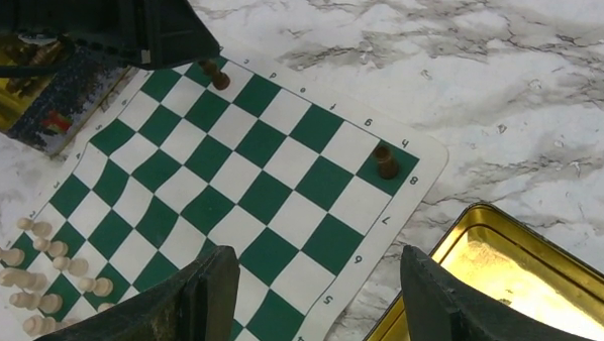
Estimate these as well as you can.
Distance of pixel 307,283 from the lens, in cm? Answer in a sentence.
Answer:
Pixel 307,283 sits 32.8 centimeters from the camera.
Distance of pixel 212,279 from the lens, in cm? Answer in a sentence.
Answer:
Pixel 212,279 sits 11.7 centimeters from the camera.
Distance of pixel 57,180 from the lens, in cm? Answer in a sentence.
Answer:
Pixel 57,180 sits 46.6 centimeters from the camera.
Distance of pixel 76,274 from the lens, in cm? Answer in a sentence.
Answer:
Pixel 76,274 sits 40.5 centimeters from the camera.
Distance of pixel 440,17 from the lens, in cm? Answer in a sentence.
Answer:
Pixel 440,17 sits 38.6 centimeters from the camera.
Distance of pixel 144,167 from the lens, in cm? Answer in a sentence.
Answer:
Pixel 144,167 sits 42.9 centimeters from the camera.
